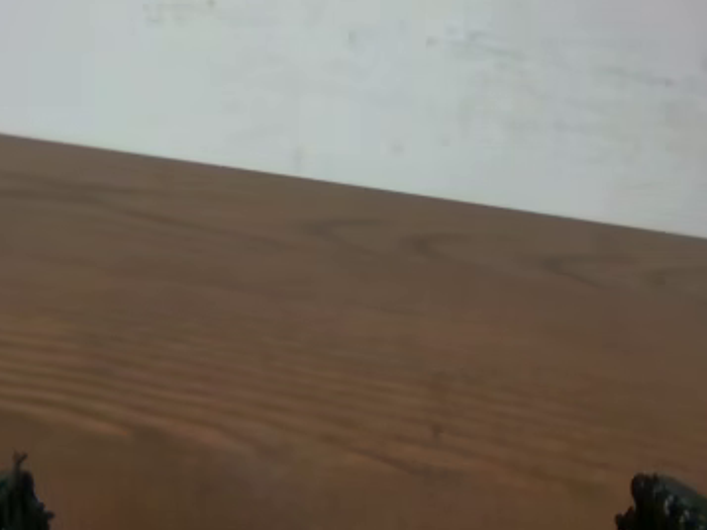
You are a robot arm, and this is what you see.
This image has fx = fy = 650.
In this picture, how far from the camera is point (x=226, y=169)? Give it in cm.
60.9 cm

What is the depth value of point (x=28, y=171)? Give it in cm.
54.7 cm

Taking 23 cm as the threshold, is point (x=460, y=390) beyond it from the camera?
yes

